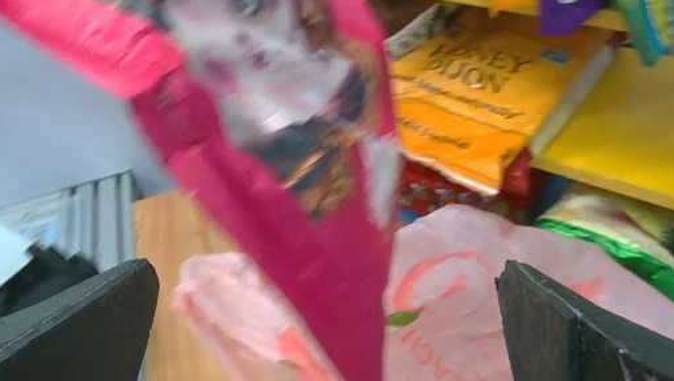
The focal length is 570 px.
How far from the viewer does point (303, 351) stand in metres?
0.352

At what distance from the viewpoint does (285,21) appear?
166 millimetres

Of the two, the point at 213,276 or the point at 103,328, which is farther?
the point at 213,276

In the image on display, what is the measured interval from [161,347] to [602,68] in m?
0.484

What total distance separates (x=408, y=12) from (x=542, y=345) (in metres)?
0.409

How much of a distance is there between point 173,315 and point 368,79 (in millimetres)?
450

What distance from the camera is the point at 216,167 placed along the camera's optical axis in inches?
5.14

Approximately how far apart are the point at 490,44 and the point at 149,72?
0.422m

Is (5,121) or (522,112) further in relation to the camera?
(5,121)

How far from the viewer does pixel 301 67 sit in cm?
16.5

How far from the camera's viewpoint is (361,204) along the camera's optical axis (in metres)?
0.162

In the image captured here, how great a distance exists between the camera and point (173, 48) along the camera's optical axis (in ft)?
0.414

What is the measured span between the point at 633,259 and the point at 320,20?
35.9 cm

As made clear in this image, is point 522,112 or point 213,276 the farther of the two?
point 522,112

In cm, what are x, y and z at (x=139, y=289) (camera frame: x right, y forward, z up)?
(-4.8, 13.8, -2.4)

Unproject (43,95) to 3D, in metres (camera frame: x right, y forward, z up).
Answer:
(-0.337, 0.659, 0.109)

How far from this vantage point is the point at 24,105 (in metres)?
0.657

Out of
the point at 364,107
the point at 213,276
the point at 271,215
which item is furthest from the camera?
the point at 213,276

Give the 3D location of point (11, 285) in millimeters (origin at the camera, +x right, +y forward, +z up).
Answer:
(-238, 416, -70)

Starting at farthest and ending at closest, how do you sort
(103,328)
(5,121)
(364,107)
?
(5,121) → (364,107) → (103,328)

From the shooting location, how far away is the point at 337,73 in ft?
0.574

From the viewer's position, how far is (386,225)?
0.558 ft
